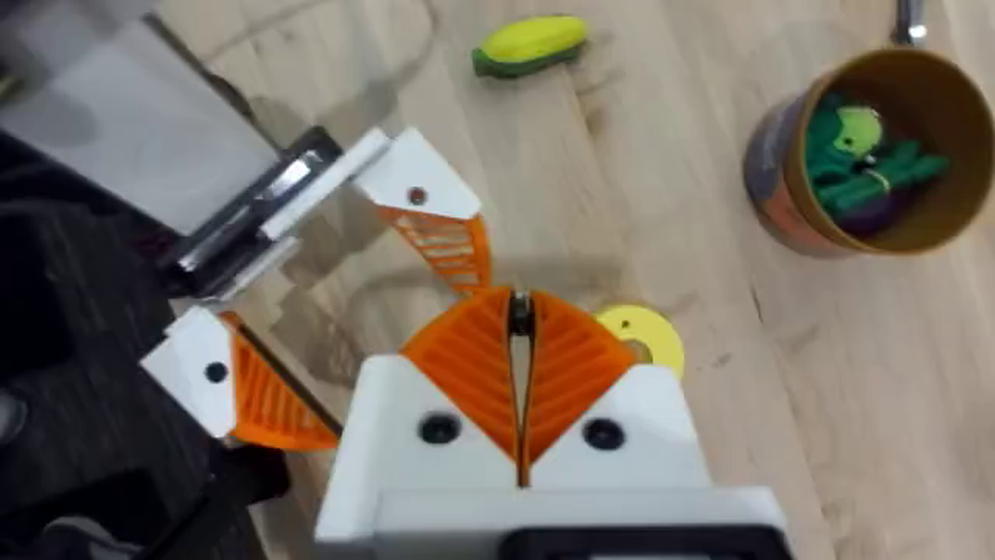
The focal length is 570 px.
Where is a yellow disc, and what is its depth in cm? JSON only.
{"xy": [633, 321], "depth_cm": 45.4}
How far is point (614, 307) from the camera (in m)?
0.458
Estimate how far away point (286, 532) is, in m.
0.463
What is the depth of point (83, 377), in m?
1.187
